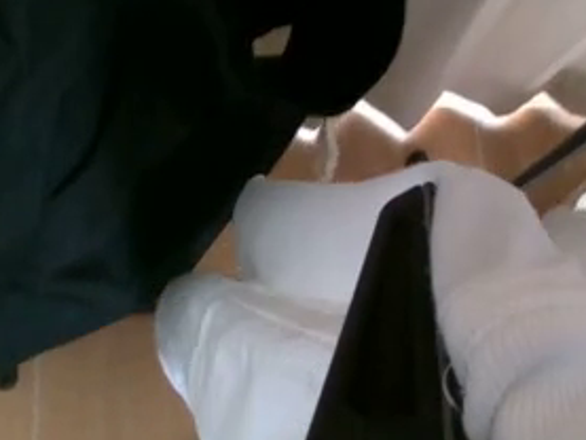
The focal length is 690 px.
Query: What's the range from the camera to point x=49, y=407?
Result: It's about 4.2 ft away.
Query: How far apart are point x=519, y=56 and point x=60, y=419 in real space, point to point?
Result: It's about 3.4 ft.
Query: What is the distance between the camera and point x=455, y=102?
Result: Roughly 4.8 ft.
Query: Measure the straight-line distance from point x=513, y=32 to point x=455, y=102.
Result: About 1.1 ft apart.
Query: i need the depth for point x=513, y=32
Result: About 3.8 ft.
Query: So how far away from us is point x=60, y=419 in this picture?
Result: Around 4.2 ft.
Query: Report the depth value at point x=483, y=49.
Result: Roughly 4.1 ft.
Query: Estimate the distance that separates point x=49, y=407 and point x=483, y=49.
Result: I'd say 3.3 ft.
